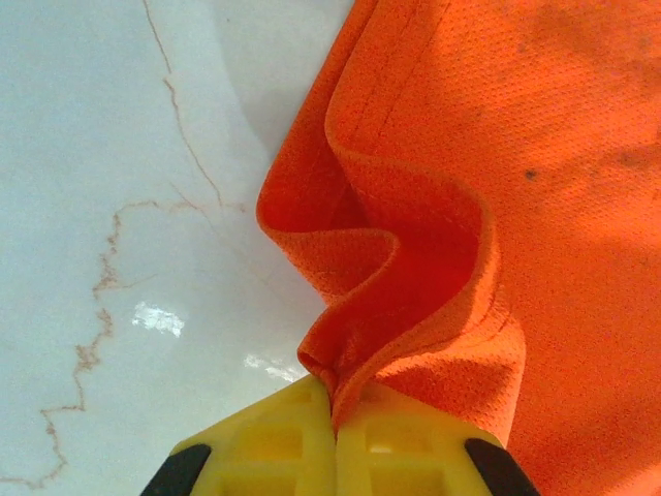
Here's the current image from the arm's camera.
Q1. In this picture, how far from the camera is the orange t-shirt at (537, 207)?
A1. 10.5 centimeters

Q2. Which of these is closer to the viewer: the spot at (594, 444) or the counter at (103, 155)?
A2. The counter at (103, 155)

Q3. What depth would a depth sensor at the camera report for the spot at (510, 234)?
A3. 10.6 centimeters

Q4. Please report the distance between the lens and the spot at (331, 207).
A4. 10.0 centimeters

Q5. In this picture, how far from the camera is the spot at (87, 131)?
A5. 9.3 centimeters

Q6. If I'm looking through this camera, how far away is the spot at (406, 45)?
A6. 9.4 centimeters

